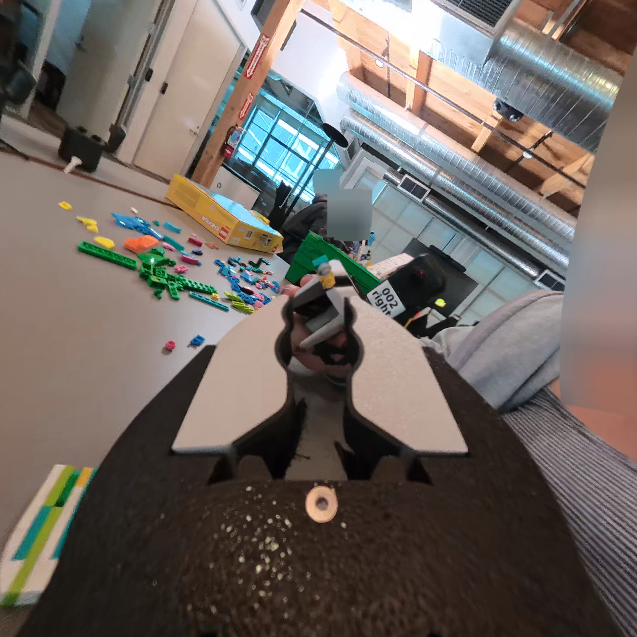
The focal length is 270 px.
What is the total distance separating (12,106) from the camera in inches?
106.17

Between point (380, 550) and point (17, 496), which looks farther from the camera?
point (17, 496)

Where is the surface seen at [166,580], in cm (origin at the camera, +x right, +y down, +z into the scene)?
(-2.3, 4.0, 4.1)

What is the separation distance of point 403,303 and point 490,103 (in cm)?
467.8

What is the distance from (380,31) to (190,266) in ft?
16.610

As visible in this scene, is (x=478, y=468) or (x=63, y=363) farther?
(x=63, y=363)

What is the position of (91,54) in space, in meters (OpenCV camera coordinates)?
(-2.867, -3.332, 3.378)

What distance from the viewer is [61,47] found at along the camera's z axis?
3283mm

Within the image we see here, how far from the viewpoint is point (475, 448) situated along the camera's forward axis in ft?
0.206

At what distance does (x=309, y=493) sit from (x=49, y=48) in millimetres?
5580

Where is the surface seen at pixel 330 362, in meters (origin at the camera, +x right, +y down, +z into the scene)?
(0.011, 0.038, 0.232)

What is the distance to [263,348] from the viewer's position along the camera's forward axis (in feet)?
0.302

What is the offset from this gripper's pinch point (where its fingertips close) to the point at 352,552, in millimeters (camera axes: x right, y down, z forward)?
(5, 48, -100)

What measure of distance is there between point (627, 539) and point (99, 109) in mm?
5362

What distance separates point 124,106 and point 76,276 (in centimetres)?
482.3

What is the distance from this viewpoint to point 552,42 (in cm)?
188.4

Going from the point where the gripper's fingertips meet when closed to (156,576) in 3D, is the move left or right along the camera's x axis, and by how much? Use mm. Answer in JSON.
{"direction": "left", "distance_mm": 26}

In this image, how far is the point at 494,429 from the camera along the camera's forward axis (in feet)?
0.220

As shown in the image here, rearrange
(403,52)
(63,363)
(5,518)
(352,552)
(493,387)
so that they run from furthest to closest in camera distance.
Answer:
(403,52)
(493,387)
(63,363)
(5,518)
(352,552)

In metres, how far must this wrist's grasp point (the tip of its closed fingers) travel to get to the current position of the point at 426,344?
0.330

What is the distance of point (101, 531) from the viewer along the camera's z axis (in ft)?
0.160

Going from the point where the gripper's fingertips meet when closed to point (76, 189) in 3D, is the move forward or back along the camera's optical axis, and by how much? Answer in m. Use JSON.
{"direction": "forward", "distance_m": 0.214}

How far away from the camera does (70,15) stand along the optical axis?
315.7cm

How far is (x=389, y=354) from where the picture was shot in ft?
0.296

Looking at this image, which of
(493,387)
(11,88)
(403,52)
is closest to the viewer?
(493,387)

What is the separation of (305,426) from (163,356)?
5.19 inches

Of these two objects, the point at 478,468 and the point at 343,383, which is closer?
the point at 478,468
